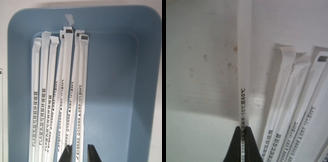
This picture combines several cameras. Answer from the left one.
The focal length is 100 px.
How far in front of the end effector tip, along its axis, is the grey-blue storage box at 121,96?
About 7.6 cm.

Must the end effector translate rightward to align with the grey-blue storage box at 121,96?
Yes.

